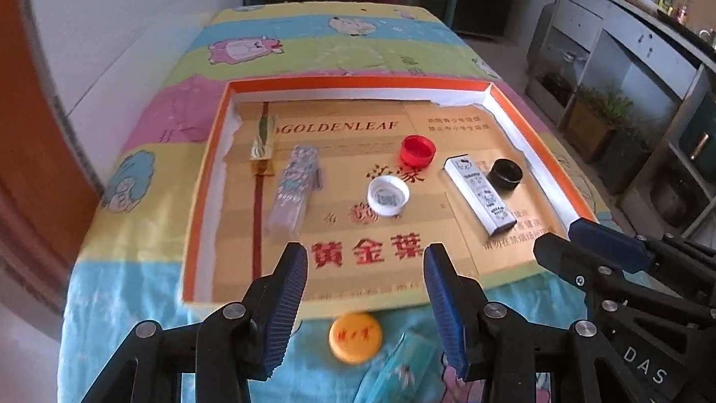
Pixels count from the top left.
1. Quick one: is the red cap @ <417, 152> under 0.7 in wide? Yes or no?
No.
2. In the real world, how wide is the white cap @ <388, 193>?
1.2 in.
3. Which of the two, the orange-rimmed cardboard tray @ <363, 257> or the red cap @ <417, 152>, is further from the camera?
The red cap.
4. Which has the lower depth value, the orange cap @ <354, 335> or the white cap @ <388, 193>?
The orange cap.
